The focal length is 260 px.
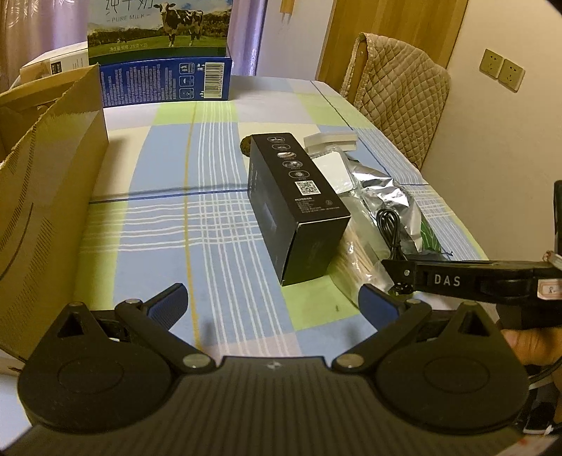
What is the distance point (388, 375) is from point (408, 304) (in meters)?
0.05

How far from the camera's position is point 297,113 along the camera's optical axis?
48.1 cm

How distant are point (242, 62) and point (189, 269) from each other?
1.41m

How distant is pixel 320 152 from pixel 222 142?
0.15 metres

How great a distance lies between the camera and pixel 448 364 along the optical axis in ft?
0.16

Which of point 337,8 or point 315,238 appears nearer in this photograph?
point 315,238

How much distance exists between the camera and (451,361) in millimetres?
50

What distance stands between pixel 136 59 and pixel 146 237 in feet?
1.19

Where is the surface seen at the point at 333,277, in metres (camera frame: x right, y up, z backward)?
(0.055, -0.051, -0.232)

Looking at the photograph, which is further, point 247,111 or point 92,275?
point 247,111

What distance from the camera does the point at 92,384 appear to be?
0.04 meters

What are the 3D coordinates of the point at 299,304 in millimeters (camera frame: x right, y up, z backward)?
(22, -70, -214)

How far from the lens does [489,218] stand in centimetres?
64.8

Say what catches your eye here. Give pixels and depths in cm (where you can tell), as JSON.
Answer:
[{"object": "black box", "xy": [295, 207], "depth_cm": 17.9}, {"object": "hair tie", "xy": [245, 145]}]

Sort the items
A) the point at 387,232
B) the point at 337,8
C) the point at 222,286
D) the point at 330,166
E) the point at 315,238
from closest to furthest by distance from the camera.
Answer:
1. the point at 315,238
2. the point at 222,286
3. the point at 387,232
4. the point at 330,166
5. the point at 337,8

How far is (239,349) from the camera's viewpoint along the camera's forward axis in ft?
0.59

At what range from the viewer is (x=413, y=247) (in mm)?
238

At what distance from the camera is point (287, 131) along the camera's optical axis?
1.382 feet
